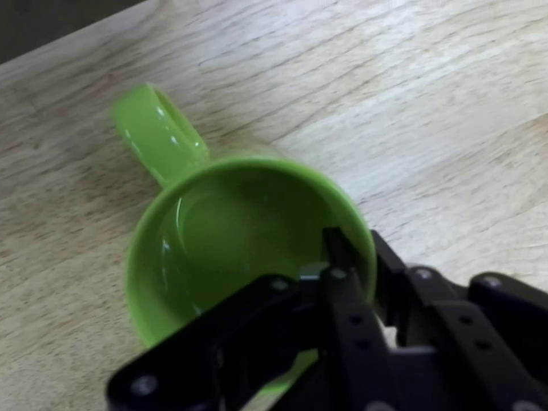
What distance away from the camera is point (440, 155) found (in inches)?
9.42

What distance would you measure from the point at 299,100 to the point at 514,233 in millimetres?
157

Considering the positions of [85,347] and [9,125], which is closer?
[9,125]

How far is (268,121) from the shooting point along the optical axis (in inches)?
8.80

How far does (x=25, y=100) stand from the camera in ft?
0.681

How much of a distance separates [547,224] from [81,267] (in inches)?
10.88

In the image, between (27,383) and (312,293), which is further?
(27,383)

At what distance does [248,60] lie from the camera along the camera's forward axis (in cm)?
21.6

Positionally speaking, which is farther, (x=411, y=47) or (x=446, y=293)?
(x=411, y=47)

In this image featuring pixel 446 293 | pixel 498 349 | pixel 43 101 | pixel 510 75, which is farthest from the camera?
pixel 510 75

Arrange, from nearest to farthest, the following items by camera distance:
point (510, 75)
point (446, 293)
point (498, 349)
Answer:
point (498, 349), point (446, 293), point (510, 75)

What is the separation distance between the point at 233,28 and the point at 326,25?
0.048m

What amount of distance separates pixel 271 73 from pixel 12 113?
5.10 inches

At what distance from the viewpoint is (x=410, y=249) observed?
250mm

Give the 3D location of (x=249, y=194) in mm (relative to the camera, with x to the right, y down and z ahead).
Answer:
(-12, -5, 214)

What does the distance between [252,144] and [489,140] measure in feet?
0.450

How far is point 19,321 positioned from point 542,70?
323mm

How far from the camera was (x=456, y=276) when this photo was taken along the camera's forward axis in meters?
0.258

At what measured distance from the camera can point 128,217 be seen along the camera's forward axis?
0.225m

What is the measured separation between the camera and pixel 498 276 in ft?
0.402

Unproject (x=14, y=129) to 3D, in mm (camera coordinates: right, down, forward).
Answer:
(-128, -37, 210)

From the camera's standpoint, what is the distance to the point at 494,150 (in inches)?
9.56

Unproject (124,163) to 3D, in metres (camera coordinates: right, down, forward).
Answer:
(-0.078, -0.022, 0.219)
